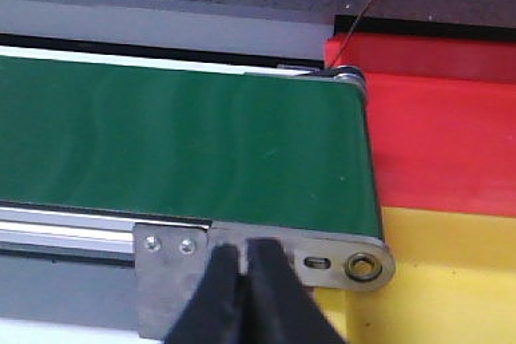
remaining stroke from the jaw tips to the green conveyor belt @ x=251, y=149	22 cm.
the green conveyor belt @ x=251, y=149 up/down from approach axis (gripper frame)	7 cm down.
